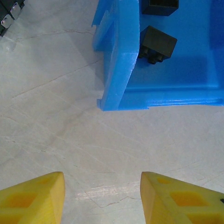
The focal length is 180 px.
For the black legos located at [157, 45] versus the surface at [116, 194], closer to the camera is the black legos located at [157, 45].
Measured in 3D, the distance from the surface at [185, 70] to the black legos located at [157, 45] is 0.064 meters.
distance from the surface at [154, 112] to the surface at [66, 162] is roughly 0.116 meters
